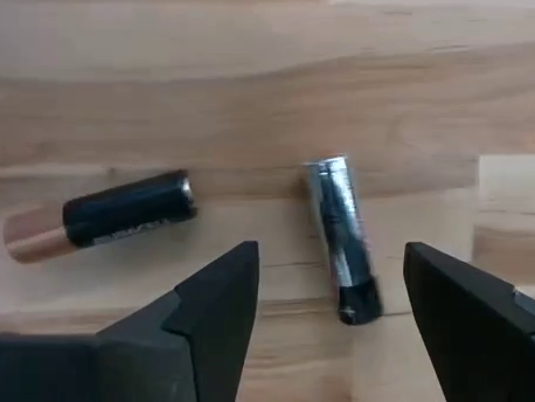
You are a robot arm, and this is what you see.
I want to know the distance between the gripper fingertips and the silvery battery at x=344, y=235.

0.8 centimetres

